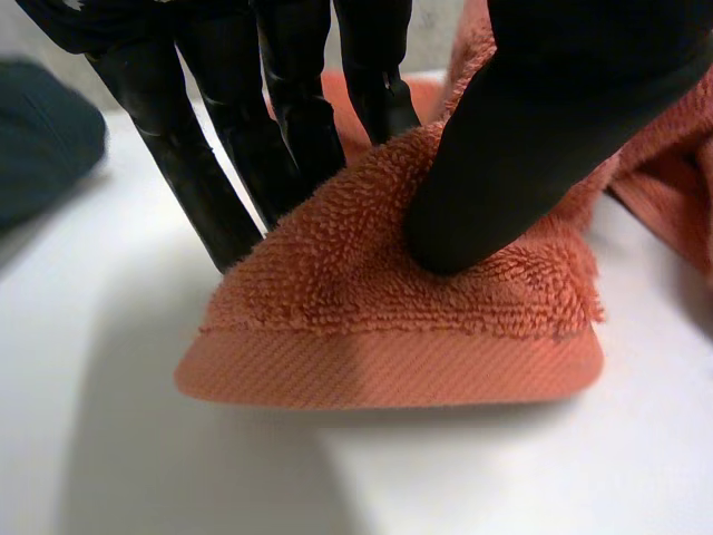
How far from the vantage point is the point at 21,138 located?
21.8cm

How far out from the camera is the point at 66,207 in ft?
0.769

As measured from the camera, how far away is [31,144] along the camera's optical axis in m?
0.220

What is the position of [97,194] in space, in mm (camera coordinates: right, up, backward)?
(-149, 44, -249)

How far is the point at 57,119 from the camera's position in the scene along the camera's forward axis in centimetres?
23.1

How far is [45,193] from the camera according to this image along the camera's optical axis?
0.223m

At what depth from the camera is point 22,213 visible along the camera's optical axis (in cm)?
21.2

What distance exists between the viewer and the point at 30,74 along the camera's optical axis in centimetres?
23.2

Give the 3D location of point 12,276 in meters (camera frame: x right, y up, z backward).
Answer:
(-0.146, -0.002, -0.184)

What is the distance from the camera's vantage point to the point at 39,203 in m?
0.221

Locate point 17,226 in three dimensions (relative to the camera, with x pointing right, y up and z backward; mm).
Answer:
(-166, 22, -211)

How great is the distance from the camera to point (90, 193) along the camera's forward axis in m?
0.250
